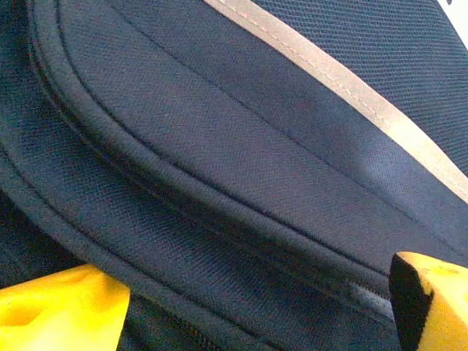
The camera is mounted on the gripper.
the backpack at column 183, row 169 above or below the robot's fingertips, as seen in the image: Above
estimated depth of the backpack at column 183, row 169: 83 mm
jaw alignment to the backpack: Left by 19 mm / up by 30 mm
